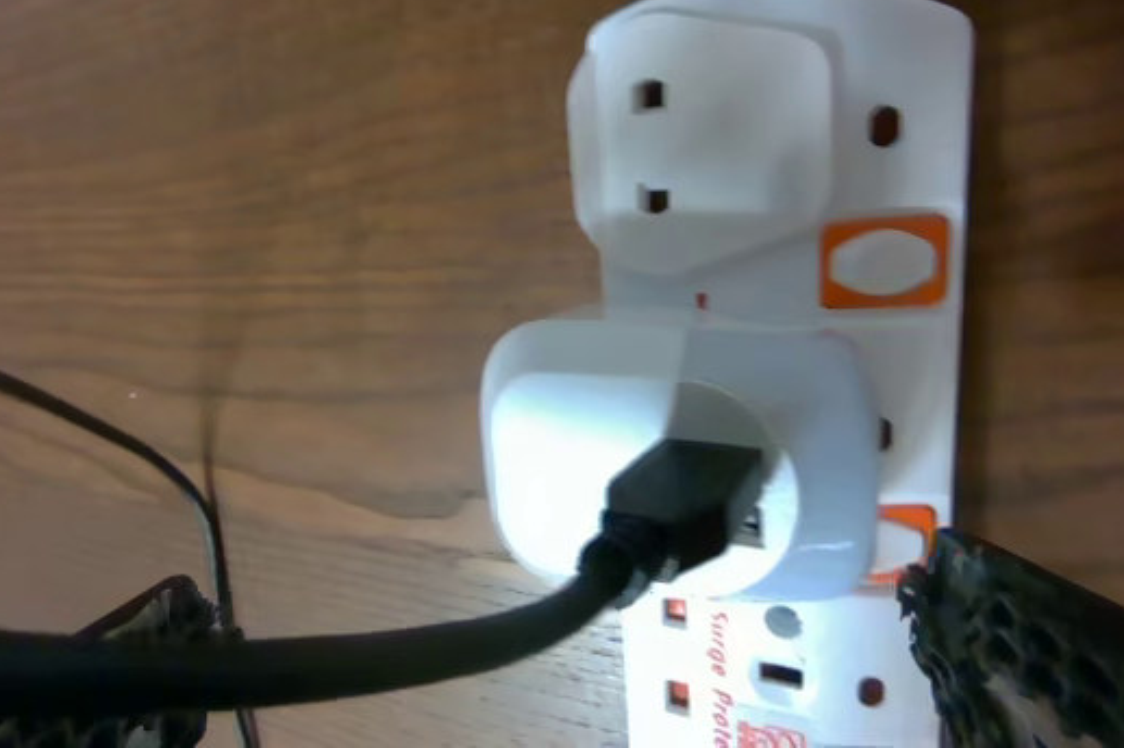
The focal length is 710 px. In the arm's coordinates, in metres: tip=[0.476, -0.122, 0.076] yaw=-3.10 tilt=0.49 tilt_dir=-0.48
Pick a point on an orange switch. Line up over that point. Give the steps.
Orange switch: at (885, 262)
Going straight down, the gripper lands at: (610, 526)
Gap right in the picture ≈ 0.039 m
Gap up in the picture ≈ 0.044 m
Picture right, in the arm's axes = (cos(yaw), sin(yaw)) = (cos(-3.10), sin(-3.10)) = (-0.999, -0.042)
Picture up, in the arm's axes = (-sin(yaw), cos(yaw)) = (0.042, -0.999)
Move = gap right × picture right + gap up × picture up = 0.039 × (-0.999, -0.042) + 0.044 × (0.042, -0.999) = (-0.037, -0.046) m
Goal = tip + move = (0.476, -0.122) + (-0.037, -0.046) = (0.439, -0.168) m
Length of the move = √((-0.037)² + (-0.046)²) = 0.059 m
Lined up before moving (within 0.02 m)? 0.059 ≥ 0.02, so no
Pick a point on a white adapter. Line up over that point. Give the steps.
White adapter: at (688, 433)
Going straight down, the gripper lands at: (610, 526)
Gap right in the picture ≈ 0.013 m
Gap up in the picture ≈ 0.019 m
Picture right, in the arm's axes = (cos(yaw), sin(yaw)) = (cos(-3.10), sin(-3.10)) = (-0.999, -0.042)
Picture up, in the arm's axes = (-sin(yaw), cos(yaw)) = (0.042, -0.999)
Move = gap right × picture right + gap up × picture up = 0.013 × (-0.999, -0.042) + 0.019 × (0.042, -0.999) = (-0.012, -0.020) m
Goal = tip + move = (0.476, -0.122) + (-0.012, -0.020) = (0.464, -0.142) m
Length of the move = √((-0.012)² + (-0.020)²) = 0.023 m
Lined up before moving (within 0.02 m)? 0.023 ≥ 0.02, so no
